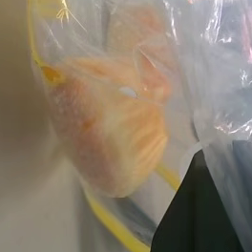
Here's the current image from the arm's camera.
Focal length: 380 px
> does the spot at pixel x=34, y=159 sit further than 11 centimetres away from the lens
Yes.
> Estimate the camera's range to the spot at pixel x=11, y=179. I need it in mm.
158
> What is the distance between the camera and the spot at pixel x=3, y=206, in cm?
15.3
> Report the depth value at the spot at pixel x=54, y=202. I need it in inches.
7.4
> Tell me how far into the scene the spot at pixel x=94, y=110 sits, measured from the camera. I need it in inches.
6.0
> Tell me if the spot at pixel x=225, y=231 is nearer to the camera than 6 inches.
Yes.
